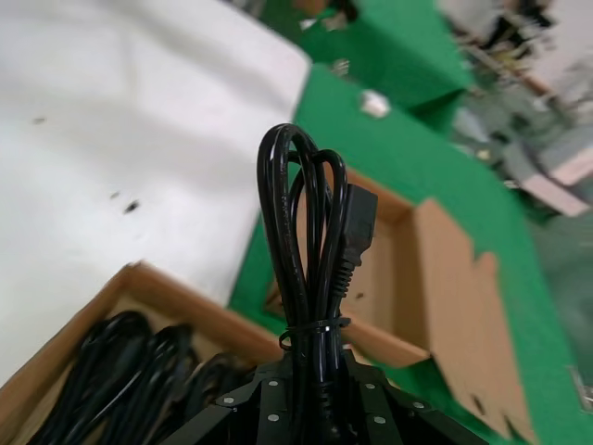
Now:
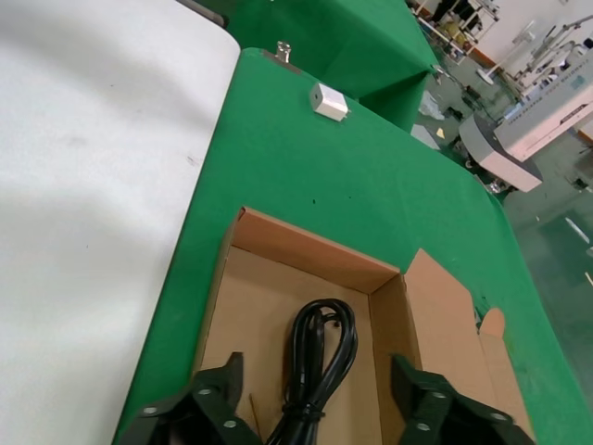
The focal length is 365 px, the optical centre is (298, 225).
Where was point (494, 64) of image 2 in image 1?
[546, 92]
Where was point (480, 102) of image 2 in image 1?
[530, 130]
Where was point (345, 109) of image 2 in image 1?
[384, 109]
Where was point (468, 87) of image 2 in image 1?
[516, 114]
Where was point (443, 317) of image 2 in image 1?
[442, 240]
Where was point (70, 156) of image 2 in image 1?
[215, 115]
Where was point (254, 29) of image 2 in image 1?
[316, 51]
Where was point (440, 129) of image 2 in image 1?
[484, 150]
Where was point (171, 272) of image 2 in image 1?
hidden
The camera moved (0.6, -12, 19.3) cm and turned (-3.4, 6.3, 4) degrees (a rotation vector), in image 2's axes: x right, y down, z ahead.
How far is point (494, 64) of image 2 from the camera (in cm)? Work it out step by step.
In image 1: (546, 92)
Lens distortion: small
With the camera's turn undone = (546, 92) rotated by (3.4, -6.3, -4) degrees = (486, 61)
Disparity in x = 486 - 494 = -8 px, too small to triangulate
Depth ≈ 534.1 cm
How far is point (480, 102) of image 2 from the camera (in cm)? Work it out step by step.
In image 1: (530, 130)
Lens distortion: small
With the camera's turn undone = (530, 130) rotated by (3.4, -6.3, -4) degrees = (473, 99)
Disparity in x = 473 - 480 = -7 px, too small to triangulate
Depth ≈ 459.4 cm
